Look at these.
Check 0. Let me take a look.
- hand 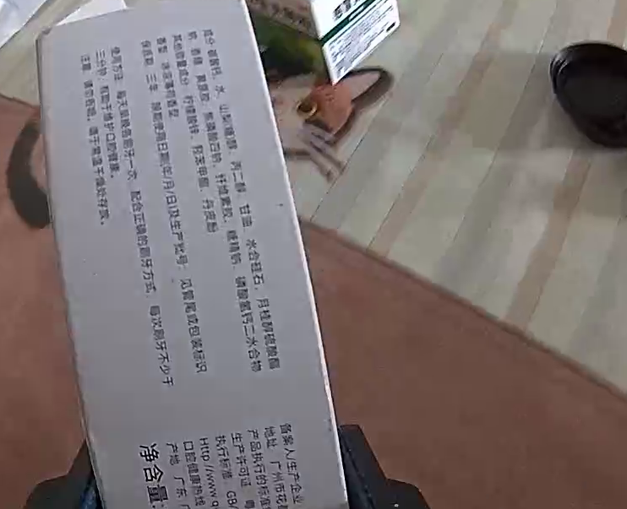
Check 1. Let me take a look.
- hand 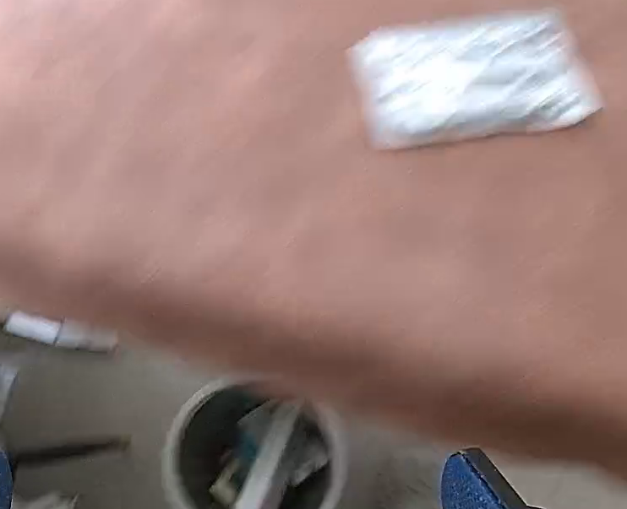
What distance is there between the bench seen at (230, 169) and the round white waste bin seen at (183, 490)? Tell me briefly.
They're about 0.588 m apart.
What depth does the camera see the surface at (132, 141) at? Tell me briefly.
Close to 0.283 m.
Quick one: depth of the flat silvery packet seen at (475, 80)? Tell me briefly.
Looks like 0.270 m.
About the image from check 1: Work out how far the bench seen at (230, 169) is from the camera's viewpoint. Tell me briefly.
0.272 m, roughly.
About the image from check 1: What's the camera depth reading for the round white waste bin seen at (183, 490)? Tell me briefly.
Estimated at 0.687 m.
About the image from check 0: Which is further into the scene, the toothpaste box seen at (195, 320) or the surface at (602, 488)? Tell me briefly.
My answer is the surface at (602, 488).
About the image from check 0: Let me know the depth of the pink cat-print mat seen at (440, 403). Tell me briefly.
Roughly 0.262 m.
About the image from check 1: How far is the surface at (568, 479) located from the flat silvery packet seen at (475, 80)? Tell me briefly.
My estimate is 0.880 m.
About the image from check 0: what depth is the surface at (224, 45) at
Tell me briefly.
Around 0.096 m.
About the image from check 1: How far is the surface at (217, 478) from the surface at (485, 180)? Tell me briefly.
Close to 0.707 m.
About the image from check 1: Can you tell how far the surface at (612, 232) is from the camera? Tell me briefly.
The surface at (612, 232) sits about 0.244 m away.
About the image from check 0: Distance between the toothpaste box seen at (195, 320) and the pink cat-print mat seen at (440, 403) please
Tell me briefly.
Roughly 0.206 m in a straight line.
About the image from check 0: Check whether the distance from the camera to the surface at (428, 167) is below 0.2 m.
no
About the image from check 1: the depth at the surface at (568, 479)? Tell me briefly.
I'd say 0.851 m.
